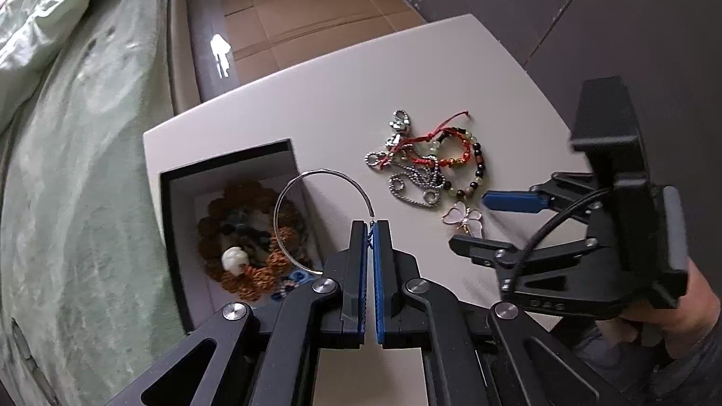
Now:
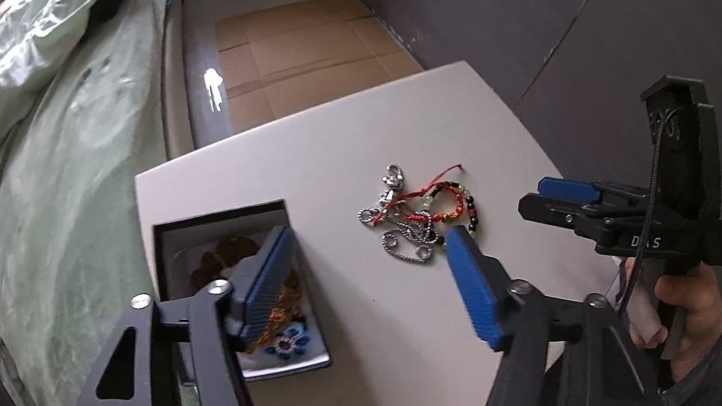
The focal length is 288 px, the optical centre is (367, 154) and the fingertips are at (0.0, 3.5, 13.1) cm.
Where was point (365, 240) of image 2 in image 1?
[371, 183]
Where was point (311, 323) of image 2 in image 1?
[318, 268]
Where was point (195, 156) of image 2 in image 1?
[201, 109]
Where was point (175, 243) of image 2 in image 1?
[182, 191]
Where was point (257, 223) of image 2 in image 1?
[264, 166]
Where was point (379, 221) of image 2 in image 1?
[385, 165]
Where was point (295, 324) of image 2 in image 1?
[301, 267]
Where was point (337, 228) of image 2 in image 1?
[344, 170]
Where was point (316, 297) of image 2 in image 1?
[323, 241]
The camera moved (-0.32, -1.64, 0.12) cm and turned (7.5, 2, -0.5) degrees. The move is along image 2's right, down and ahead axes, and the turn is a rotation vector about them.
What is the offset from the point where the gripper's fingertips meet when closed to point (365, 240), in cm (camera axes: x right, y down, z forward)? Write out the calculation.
Same point in image 1: (371, 183)
Lens distortion: too large to triangulate
Estimated depth ≈ 23.7 cm
Right of the camera ≈ -0.2 cm
Down from the camera ≈ 7.3 cm
From the fingertips = (right, down, depth) - fingertips = (-0.2, 7.3, 23.7) - (0.0, 3.5, 13.1) = (-0.2, 3.8, 10.6) cm
Between the fingers? no
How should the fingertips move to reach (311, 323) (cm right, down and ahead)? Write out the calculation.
Same point in image 1: (318, 268)
Lens distortion: too large to triangulate
Estimated depth ≈ 17.8 cm
Right of the camera ≈ -4.0 cm
Down from the camera ≈ 12.1 cm
From the fingertips = (right, down, depth) - fingertips = (-4.0, 12.1, 17.8) - (0.0, 3.5, 13.1) = (-4.0, 8.6, 4.7) cm
Between the fingers? no
